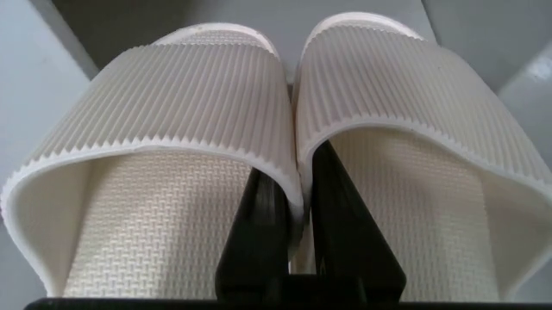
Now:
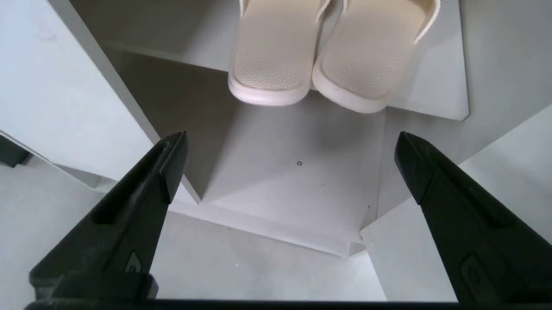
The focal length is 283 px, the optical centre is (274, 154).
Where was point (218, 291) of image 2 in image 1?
out of view
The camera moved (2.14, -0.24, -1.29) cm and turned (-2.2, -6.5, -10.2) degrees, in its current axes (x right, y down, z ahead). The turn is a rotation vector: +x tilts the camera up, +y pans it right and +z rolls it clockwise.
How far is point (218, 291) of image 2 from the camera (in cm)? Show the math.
In image 1: out of view, so can't triangulate
Estimated depth ~ 55.5 cm
